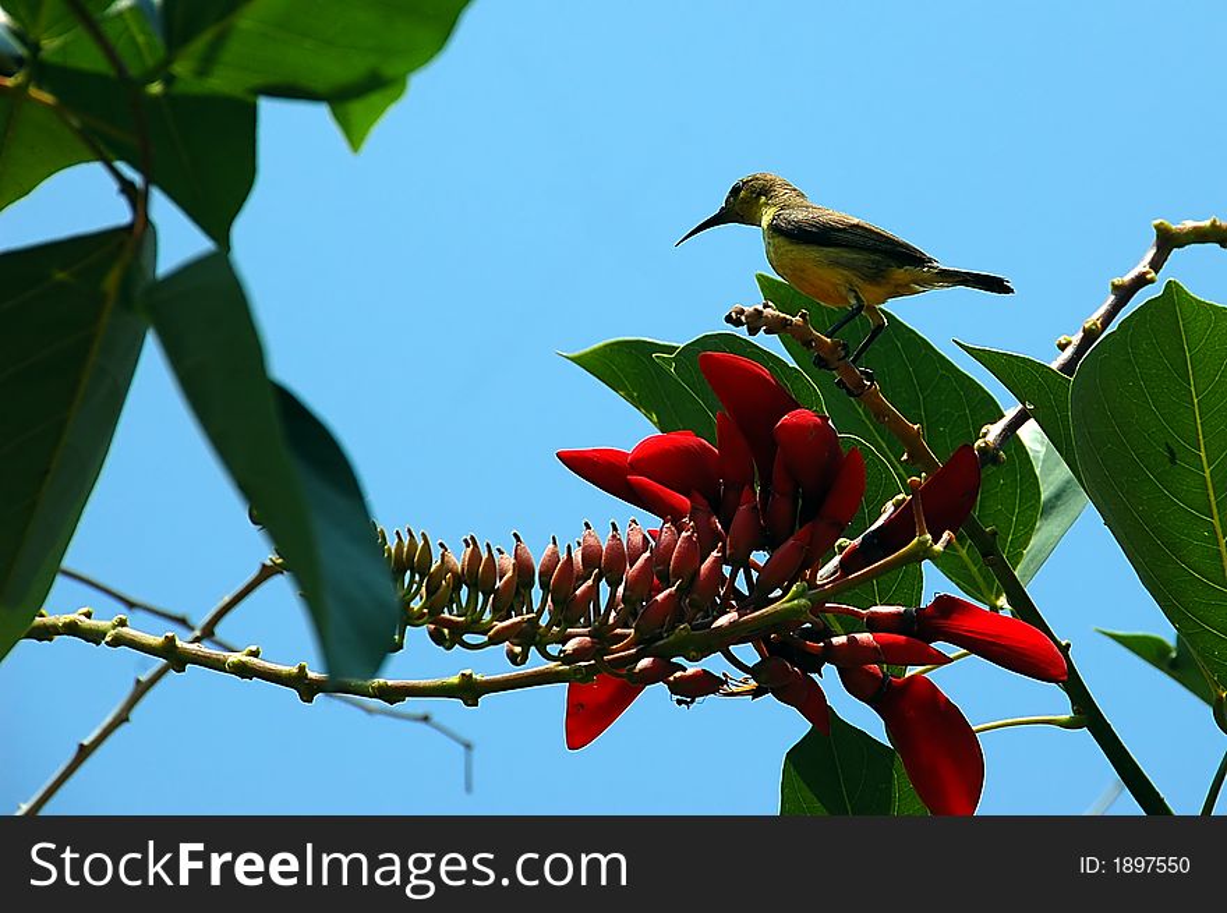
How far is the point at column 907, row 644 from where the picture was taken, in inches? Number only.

26.6

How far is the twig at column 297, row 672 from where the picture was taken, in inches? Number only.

25.0

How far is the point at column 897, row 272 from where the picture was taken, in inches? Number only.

41.8

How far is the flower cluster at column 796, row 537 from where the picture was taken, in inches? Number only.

26.3

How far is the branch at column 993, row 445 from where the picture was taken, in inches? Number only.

29.6

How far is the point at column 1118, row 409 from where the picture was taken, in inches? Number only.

29.6

